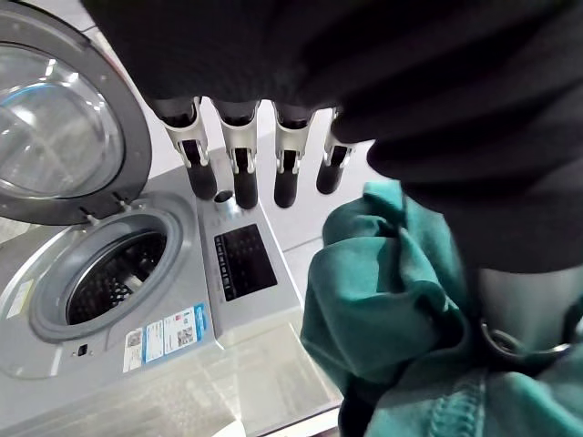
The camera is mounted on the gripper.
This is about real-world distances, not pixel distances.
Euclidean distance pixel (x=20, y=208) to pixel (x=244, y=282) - 57.0cm
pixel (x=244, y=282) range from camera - 41.0cm
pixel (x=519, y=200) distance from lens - 6.7cm
